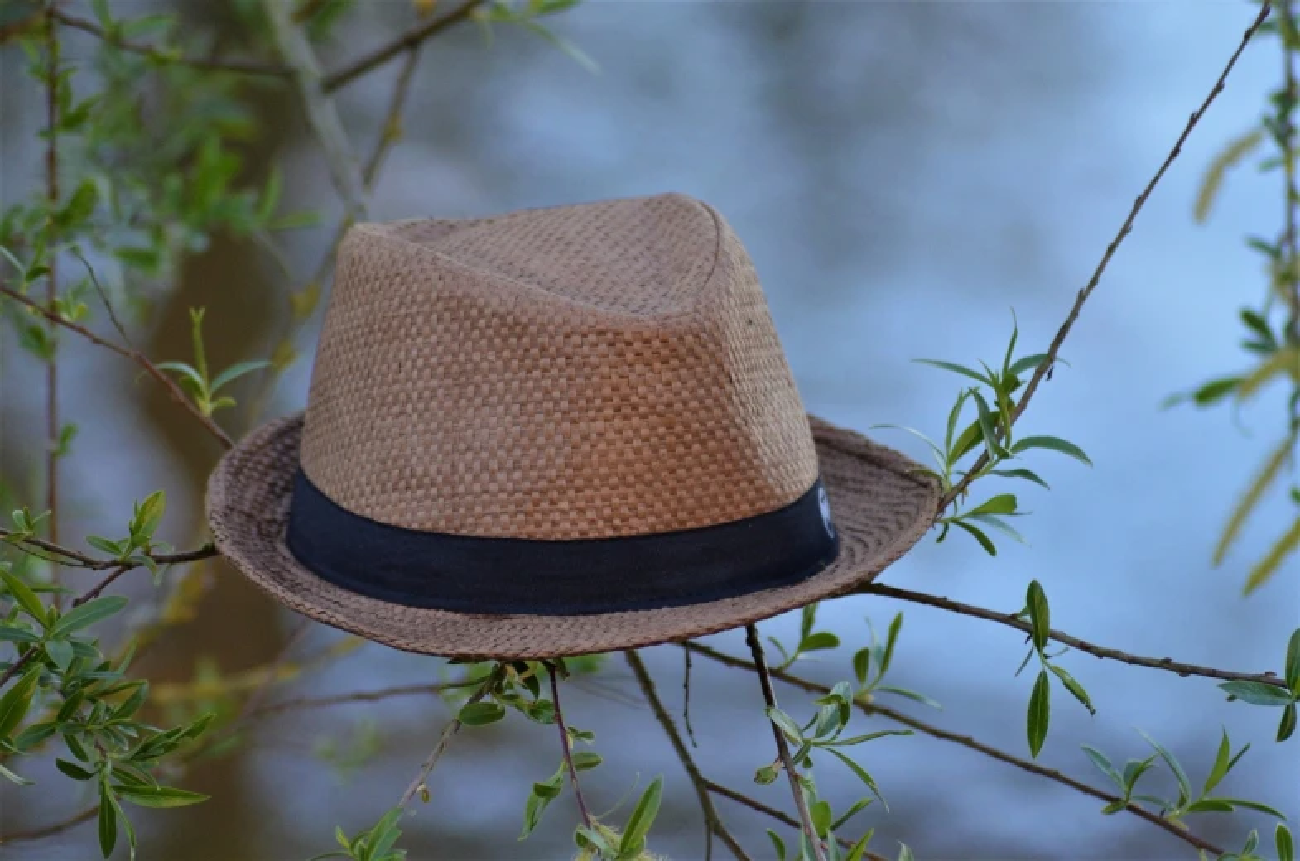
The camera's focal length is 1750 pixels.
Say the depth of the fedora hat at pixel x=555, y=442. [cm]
63.3 centimetres
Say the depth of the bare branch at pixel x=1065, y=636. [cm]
61.4 centimetres
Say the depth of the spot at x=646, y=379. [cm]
63.8 centimetres
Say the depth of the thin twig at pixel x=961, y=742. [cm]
68.3 centimetres
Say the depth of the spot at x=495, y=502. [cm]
63.5 centimetres
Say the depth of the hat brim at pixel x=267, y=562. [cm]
68.0 centimetres
